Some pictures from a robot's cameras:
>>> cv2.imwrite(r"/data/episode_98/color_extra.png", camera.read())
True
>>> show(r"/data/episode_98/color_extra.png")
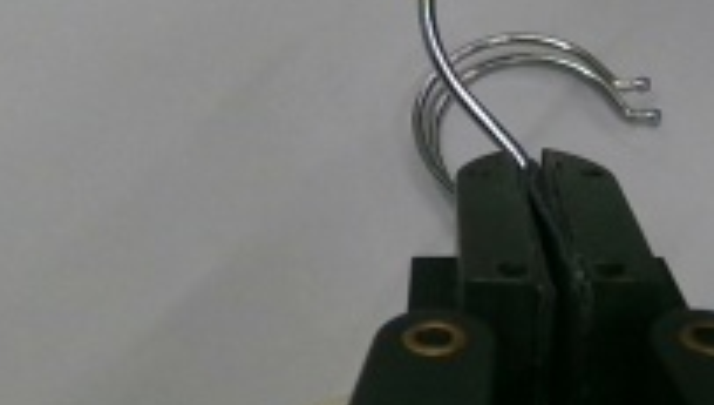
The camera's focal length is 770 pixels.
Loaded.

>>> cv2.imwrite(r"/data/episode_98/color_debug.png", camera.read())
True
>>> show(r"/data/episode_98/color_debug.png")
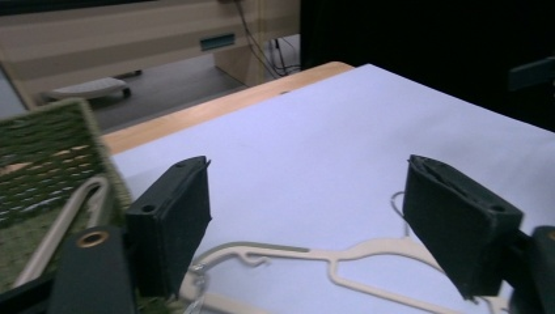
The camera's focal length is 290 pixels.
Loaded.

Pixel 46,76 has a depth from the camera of 116 cm.
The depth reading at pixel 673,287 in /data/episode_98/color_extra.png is 8 cm.
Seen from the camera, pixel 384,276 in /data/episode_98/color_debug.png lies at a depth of 28 cm.
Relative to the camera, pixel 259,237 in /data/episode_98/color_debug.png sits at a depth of 31 cm.
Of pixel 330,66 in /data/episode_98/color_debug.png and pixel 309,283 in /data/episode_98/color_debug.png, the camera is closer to pixel 309,283 in /data/episode_98/color_debug.png.
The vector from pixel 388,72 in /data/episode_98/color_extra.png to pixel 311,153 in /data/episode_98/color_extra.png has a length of 3 cm.
